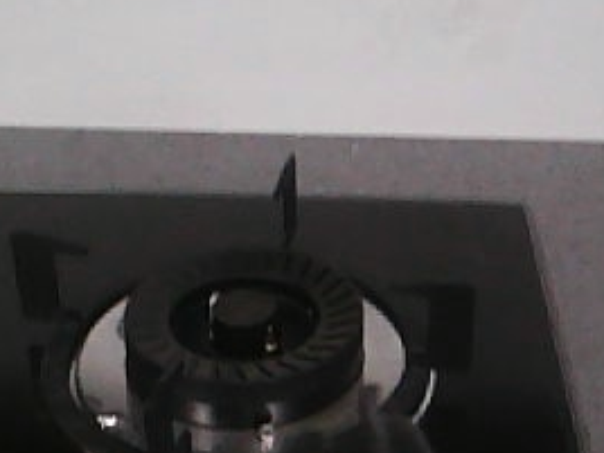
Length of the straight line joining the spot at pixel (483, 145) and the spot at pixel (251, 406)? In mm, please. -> 341 mm
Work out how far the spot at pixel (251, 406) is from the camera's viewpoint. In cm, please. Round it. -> 45 cm
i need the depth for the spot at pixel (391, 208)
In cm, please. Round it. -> 65 cm
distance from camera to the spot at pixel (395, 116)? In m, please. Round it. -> 0.75 m
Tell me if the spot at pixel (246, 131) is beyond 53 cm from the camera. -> Yes
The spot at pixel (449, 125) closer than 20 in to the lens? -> No
